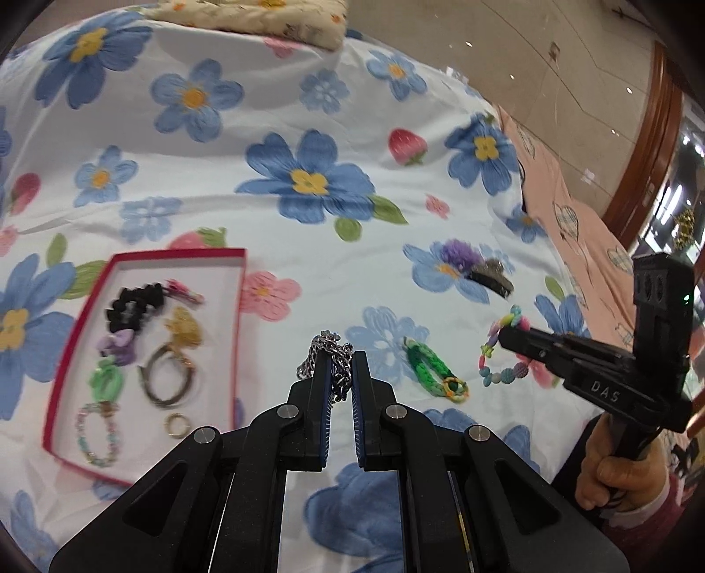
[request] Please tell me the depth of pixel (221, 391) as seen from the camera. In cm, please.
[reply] 22.4 centimeters.
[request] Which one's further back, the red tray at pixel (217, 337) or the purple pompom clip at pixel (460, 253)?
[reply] The purple pompom clip.
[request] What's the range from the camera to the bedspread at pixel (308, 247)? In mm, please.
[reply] 391 millimeters.
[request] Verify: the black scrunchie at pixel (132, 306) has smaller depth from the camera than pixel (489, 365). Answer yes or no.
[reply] Yes.
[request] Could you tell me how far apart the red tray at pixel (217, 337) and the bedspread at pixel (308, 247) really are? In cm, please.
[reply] 18.9 centimeters.
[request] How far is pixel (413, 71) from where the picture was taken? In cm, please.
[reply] 52.1 centimeters.
